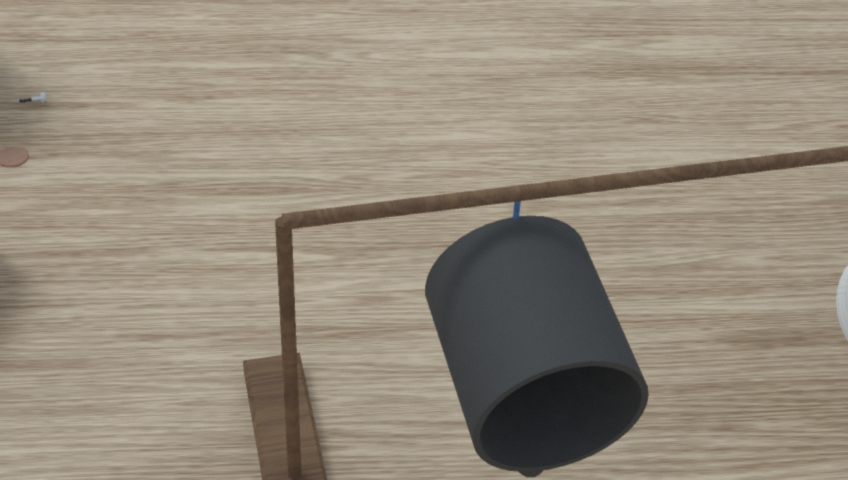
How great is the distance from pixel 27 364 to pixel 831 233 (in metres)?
0.471

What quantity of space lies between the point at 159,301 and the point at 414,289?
0.142 m

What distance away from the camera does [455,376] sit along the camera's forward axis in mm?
526

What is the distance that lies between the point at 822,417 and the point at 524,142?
0.267 metres

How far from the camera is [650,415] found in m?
0.673

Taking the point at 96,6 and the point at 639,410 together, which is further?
the point at 96,6

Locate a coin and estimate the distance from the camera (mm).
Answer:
(13, 156), 807 mm

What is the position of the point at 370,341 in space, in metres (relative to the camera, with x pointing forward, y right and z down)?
(0.705, -0.029, 0.055)

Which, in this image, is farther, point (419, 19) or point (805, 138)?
point (419, 19)

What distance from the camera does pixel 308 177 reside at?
0.806 meters

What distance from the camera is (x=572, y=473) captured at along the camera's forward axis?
64.3 cm

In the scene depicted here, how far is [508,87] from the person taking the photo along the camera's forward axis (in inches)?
34.88

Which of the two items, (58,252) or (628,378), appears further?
(58,252)

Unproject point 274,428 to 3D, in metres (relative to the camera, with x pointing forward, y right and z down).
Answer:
(0.642, -0.074, 0.093)

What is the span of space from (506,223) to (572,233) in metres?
0.031

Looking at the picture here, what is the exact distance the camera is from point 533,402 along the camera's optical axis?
22.17 inches

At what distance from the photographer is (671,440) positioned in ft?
2.170

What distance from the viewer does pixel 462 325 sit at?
20.59 inches
